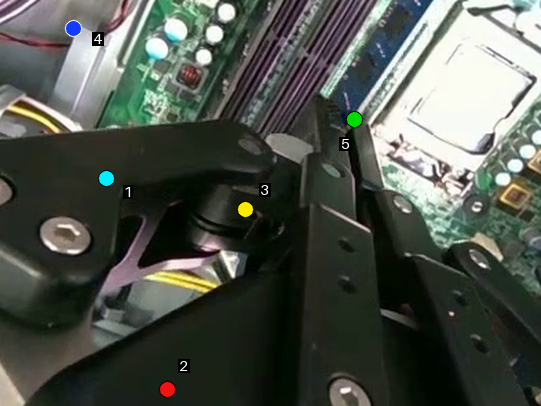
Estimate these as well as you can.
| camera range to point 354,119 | 6.2 inches |
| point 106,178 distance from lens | 3.4 inches |
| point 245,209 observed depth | 4.3 inches |
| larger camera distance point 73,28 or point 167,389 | Point 73,28 |
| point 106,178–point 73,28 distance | 5.8 inches |
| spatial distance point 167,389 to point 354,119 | 4.3 inches |
